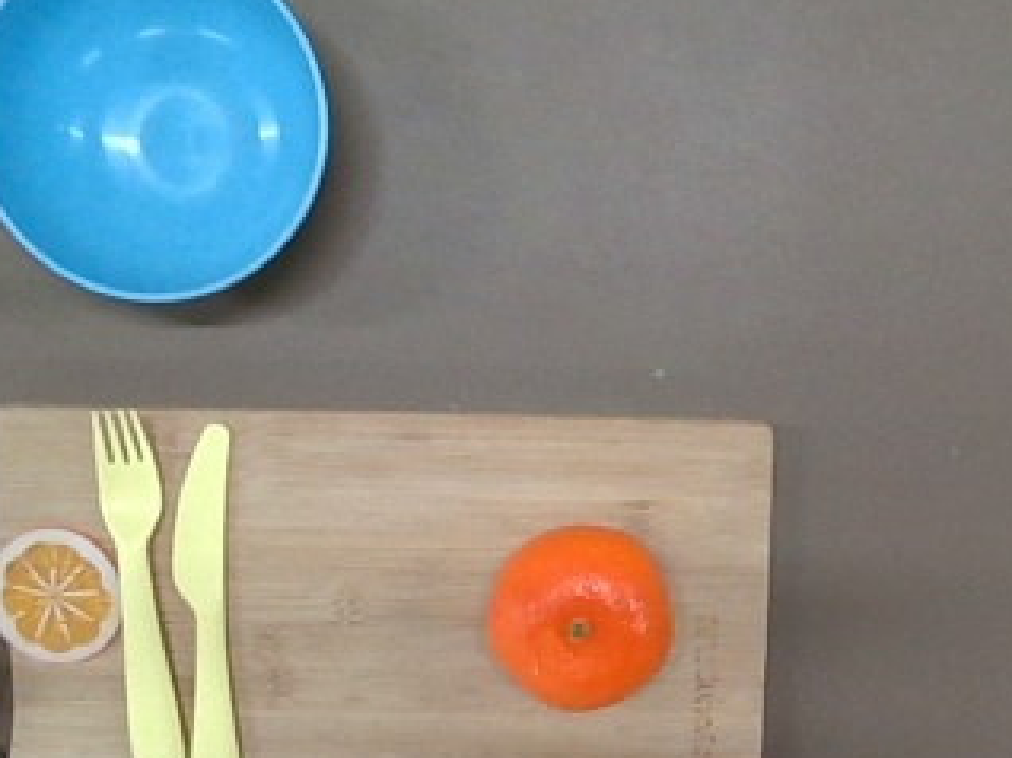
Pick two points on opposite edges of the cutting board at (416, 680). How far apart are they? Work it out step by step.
Real size ≈ 32.2 cm
Opposite edges: (14, 672), (761, 688)
Size in the image = sqrt((761 - 14)^2 + (688 - 672)^2) = 747 px
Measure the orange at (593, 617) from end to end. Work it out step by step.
Real size ≈ 7.3 cm
Opposite edges: (488, 617), (673, 617)
Size in the image = 673 - 488 = 185 px
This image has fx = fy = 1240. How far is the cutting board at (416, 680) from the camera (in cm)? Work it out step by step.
Depth = focal length * real size / size in the image = 1240 * 32.2 / 747 = 53.5 cm
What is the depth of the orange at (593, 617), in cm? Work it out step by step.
Depth = focal length * real size / size in the image = 1240 * 7.3 / 185 = 48.9 cm
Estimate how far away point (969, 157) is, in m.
0.524
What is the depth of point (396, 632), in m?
0.532
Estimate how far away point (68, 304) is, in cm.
52.0
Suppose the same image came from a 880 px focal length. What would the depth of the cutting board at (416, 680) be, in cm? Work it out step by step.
Depth = focal length * real size / size in the image = 880 * 32.2 / 747 = 37.9 cm
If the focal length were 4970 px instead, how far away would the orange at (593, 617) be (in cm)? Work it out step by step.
Depth = focal length * real size / size in the image = 4970 * 7.3 / 185 = 196.1 cm
